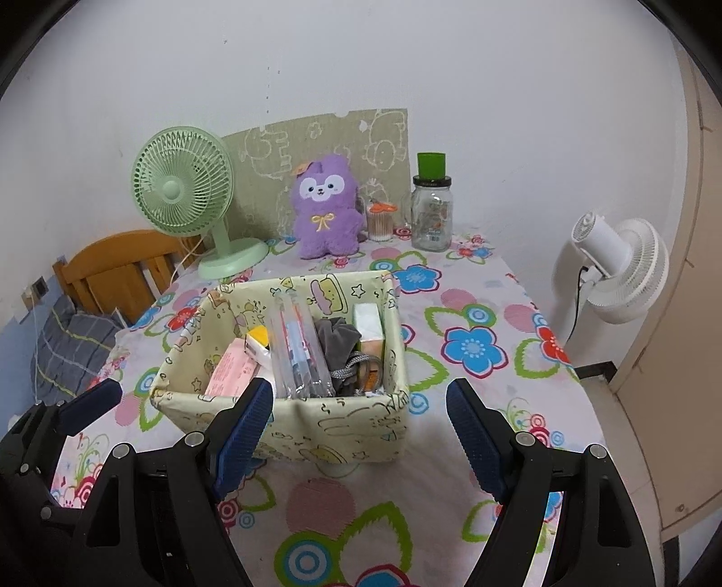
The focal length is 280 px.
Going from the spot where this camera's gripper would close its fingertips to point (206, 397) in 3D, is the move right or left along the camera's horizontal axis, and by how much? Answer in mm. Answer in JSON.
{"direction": "left", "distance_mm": 103}

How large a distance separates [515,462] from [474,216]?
0.646m

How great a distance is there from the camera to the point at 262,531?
16.2 centimetres

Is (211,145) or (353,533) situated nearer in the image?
(353,533)

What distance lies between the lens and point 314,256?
21.00 inches

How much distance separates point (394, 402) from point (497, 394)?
15.8 centimetres

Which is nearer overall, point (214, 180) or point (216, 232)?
point (214, 180)

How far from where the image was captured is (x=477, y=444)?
0.264 ft

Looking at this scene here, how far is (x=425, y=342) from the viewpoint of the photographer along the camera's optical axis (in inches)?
12.75

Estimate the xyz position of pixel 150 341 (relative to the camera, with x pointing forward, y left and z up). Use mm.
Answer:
(376, 358, -54)

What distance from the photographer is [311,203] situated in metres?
0.504

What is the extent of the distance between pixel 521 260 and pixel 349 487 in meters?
0.708

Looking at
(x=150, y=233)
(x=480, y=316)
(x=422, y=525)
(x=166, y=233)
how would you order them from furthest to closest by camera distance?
(x=150, y=233)
(x=166, y=233)
(x=480, y=316)
(x=422, y=525)

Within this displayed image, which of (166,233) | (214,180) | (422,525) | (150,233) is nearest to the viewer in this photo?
(422,525)

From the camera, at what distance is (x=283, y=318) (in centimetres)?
22.3

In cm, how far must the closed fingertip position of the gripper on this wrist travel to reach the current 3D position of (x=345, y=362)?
9.2

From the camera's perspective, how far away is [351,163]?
1.820ft

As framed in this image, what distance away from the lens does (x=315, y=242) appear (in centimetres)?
51.6

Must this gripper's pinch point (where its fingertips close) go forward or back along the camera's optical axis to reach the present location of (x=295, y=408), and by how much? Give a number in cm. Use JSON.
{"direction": "forward", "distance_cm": 2.6}

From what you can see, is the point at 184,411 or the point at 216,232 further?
the point at 216,232

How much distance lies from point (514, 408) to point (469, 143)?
0.548 meters

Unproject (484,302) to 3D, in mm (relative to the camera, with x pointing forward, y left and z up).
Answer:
(375, -182, 10)

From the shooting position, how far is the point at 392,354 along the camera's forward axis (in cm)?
18.8

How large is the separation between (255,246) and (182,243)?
0.255 m

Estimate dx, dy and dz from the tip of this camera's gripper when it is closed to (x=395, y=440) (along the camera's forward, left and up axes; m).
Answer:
(0.051, -0.024, -0.056)

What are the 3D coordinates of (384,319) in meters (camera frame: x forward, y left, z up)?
(0.238, -0.022, -0.009)

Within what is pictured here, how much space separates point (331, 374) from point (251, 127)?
1.941 ft
